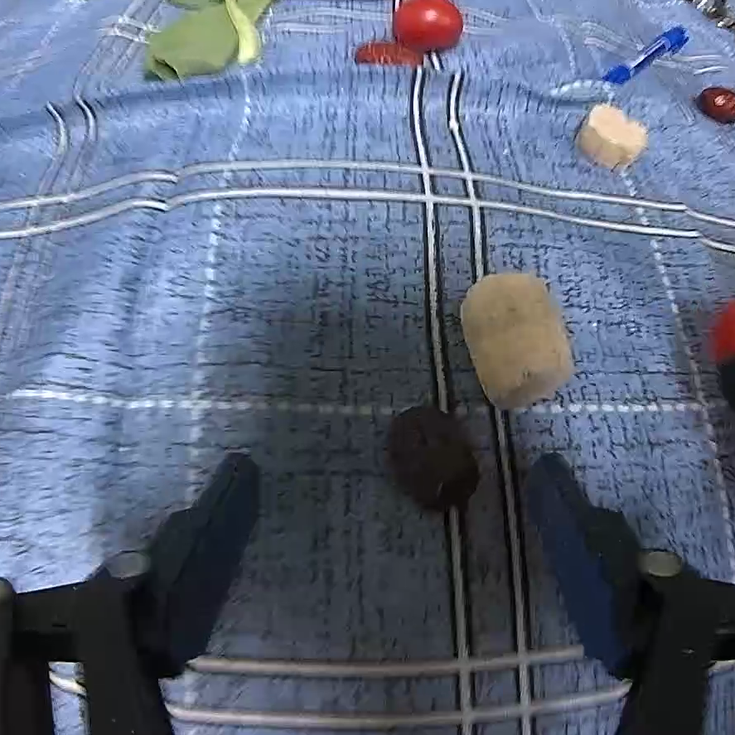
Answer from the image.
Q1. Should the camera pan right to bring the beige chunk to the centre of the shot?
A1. yes

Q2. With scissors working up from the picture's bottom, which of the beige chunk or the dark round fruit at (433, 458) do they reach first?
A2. the dark round fruit

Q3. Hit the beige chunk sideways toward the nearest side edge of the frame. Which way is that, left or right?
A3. right

